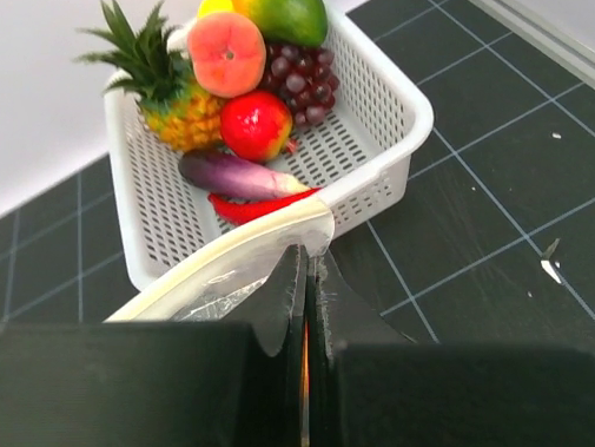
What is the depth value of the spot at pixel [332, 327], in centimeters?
8.3 cm

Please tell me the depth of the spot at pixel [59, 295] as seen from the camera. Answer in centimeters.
53.5 cm

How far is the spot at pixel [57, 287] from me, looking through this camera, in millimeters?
545 mm

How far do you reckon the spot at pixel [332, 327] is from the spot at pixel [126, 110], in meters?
0.497 m

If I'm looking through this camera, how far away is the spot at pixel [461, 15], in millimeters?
526 mm

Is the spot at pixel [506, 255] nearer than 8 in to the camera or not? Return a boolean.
false

